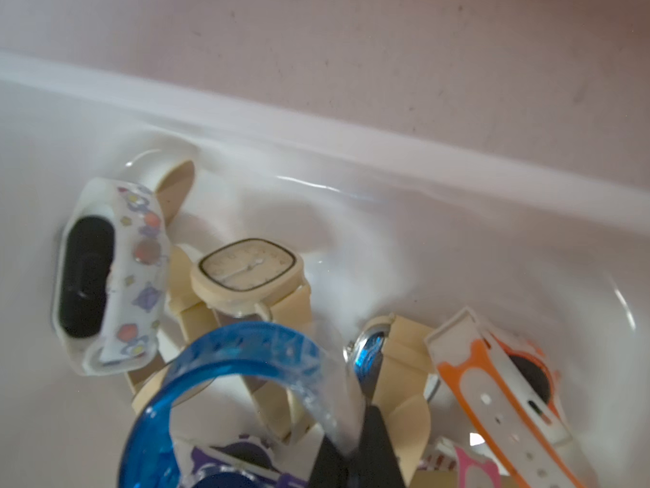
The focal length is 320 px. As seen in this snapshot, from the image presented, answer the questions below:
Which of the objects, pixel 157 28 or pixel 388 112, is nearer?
pixel 388 112

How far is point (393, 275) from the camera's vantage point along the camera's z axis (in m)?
0.118

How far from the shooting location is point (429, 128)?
0.344ft

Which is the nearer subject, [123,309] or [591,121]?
[591,121]

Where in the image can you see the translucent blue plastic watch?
(232, 352)

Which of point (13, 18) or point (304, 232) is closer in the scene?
point (304, 232)

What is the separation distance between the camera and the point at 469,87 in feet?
0.325

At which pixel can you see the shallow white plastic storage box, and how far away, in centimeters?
(12, 163), 16.1 centimeters

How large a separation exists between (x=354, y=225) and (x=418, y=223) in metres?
0.023

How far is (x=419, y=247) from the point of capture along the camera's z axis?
4.45 inches

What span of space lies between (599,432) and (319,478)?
110 mm

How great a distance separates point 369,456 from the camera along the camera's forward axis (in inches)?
2.89

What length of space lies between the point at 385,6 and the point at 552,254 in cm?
9.4

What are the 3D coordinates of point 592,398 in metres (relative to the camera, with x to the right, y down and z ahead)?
(0.095, 0.051, 0.105)

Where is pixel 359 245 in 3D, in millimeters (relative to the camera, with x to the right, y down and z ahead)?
(13, 1, 120)

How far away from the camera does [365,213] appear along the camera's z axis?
117mm

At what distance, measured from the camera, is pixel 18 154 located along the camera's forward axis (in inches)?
6.25

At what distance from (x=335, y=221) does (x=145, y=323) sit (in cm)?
7.3

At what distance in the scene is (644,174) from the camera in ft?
0.290
